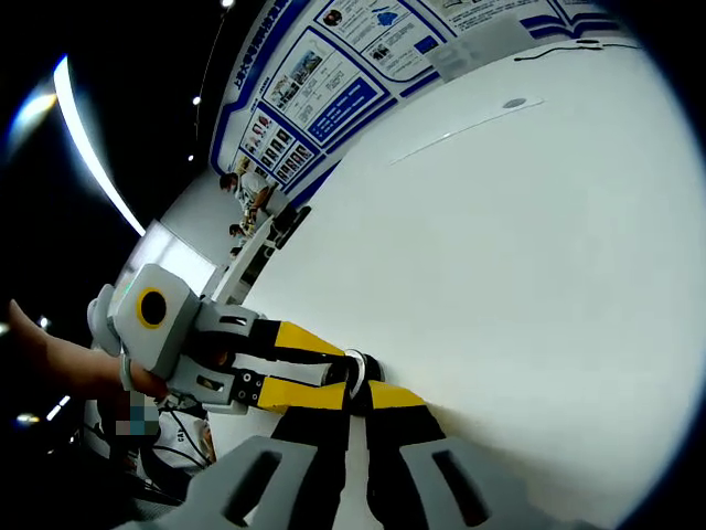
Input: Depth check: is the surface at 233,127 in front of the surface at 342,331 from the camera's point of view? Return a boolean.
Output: false
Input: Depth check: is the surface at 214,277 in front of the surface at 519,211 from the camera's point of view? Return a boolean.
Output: false
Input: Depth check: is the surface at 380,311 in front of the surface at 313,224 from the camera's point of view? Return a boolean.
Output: true
